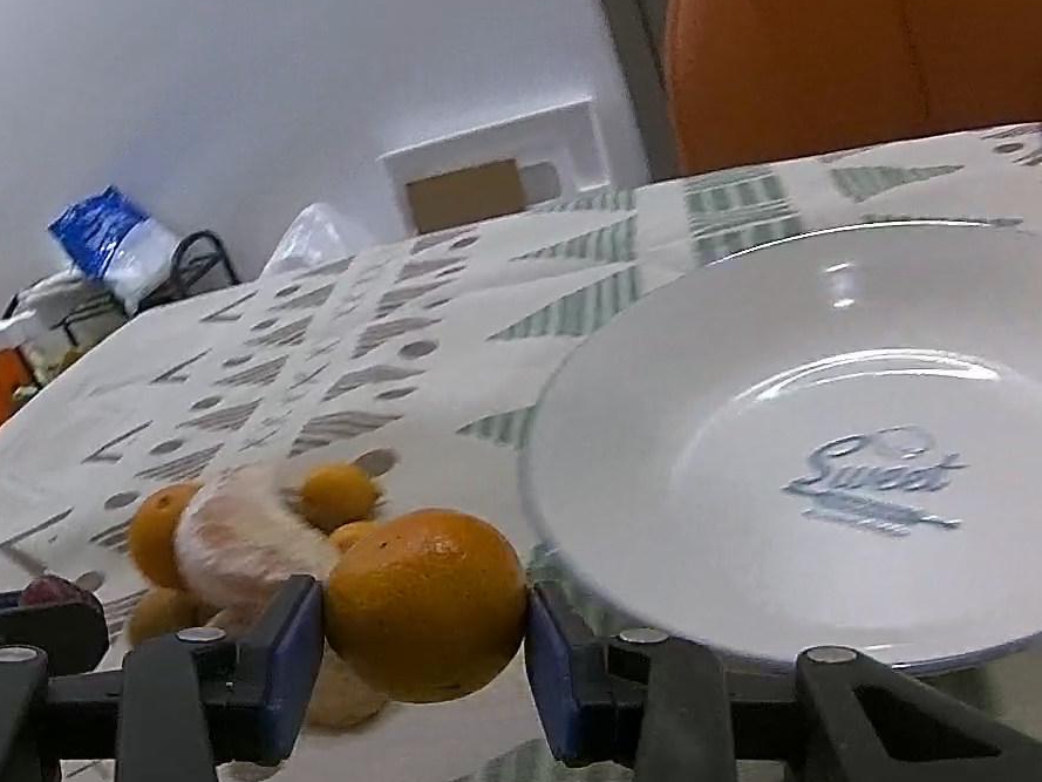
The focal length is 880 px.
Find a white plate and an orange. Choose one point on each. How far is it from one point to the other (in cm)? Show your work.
White plate: at (921, 446), depth ≈ 23.8 cm
Orange: at (427, 605), depth ≈ 12.5 cm
Offset across the image ≈ 15.2 cm
Depth offset = 23.8 - 12.5 = 11.3 cm
Straight-line distance = √(offset across the image² + depth offset²) = √(15.2² + 11.3²) = 18.9 cm
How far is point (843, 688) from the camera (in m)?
0.079
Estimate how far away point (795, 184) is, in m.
0.451
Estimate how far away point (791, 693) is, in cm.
8.5
